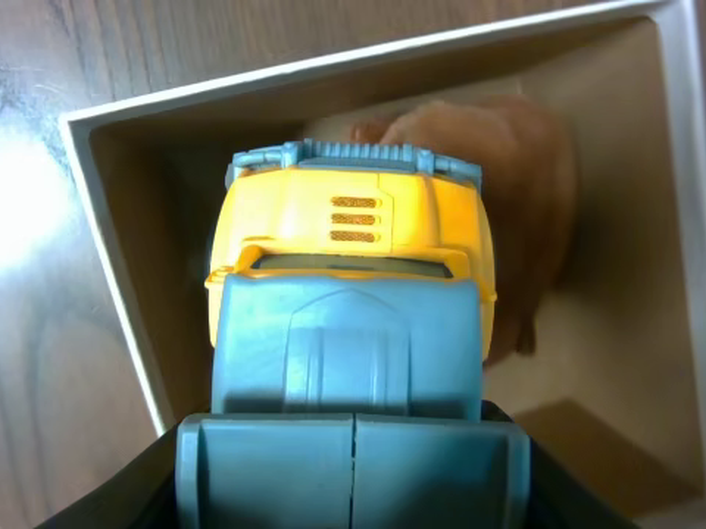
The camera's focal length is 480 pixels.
1. Can you tell if the surface at (x=427, y=344) is more than 4cm away from the camera?
a. No
b. Yes
b. Yes
2. Estimate the real-world distance between the surface at (x=259, y=492) and the surface at (x=318, y=134).
a. 12.0cm
b. 19.2cm
c. 49.6cm
d. 30.9cm
b. 19.2cm
3. Estimate the distance that separates the surface at (x=27, y=31) and the surface at (x=97, y=168).
a. 29.8cm
b. 12.7cm
c. 19.4cm
b. 12.7cm
4. Which is more close to camera, the surface at (x=561, y=307) or the surface at (x=449, y=269)?
a. the surface at (x=449, y=269)
b. the surface at (x=561, y=307)
a. the surface at (x=449, y=269)
